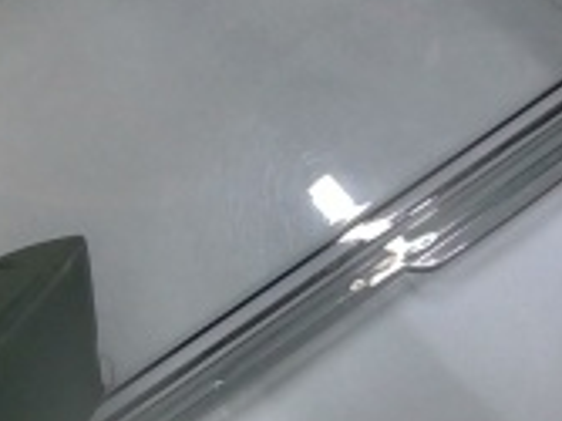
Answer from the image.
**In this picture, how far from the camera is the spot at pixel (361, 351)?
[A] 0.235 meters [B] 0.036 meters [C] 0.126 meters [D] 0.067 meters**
C

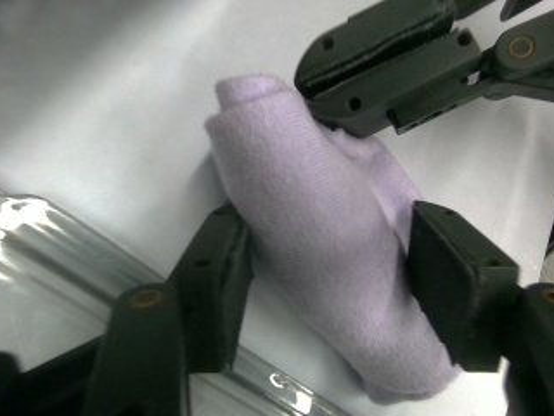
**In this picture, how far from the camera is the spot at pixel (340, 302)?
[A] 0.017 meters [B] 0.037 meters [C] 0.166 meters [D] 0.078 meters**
D

